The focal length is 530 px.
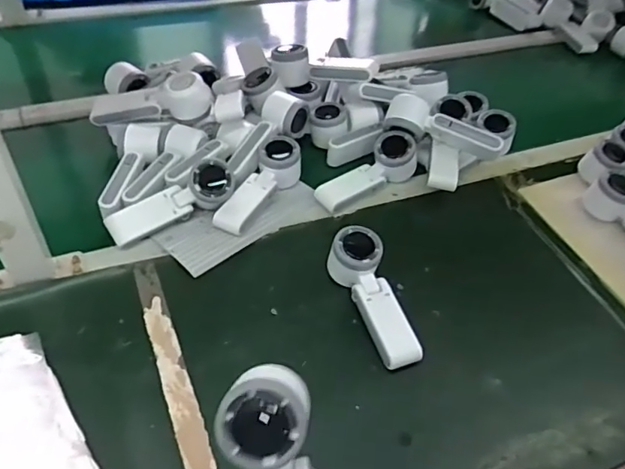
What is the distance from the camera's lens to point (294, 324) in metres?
0.603

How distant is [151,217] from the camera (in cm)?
66.2

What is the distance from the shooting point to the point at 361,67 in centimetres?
80.8

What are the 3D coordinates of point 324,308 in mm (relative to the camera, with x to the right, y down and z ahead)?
(14, 86, 621)

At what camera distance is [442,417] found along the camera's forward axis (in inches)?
20.90

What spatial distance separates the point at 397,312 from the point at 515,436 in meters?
0.170

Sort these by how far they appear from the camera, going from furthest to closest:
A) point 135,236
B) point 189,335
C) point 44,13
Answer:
point 44,13
point 135,236
point 189,335

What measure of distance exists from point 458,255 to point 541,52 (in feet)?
2.312

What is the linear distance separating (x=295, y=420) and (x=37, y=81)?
98.5 cm

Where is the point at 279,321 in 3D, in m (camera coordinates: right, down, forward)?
(-0.037, 0.098, 0.602)

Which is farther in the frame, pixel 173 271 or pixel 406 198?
pixel 406 198

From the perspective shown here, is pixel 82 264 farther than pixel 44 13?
No

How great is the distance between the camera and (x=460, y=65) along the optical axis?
4.340 feet

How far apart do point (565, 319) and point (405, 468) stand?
0.266 metres

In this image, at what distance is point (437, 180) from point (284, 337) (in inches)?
12.34

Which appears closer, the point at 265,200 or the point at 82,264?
the point at 82,264

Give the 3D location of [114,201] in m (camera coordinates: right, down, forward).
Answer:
(-0.244, -0.041, 0.659)

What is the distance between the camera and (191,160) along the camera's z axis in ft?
2.385

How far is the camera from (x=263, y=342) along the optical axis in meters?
0.575

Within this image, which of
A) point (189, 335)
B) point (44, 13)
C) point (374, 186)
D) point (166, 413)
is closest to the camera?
point (166, 413)

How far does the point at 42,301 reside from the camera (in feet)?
1.900

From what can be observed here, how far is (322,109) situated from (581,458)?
22.07 inches

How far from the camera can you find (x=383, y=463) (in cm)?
53.6
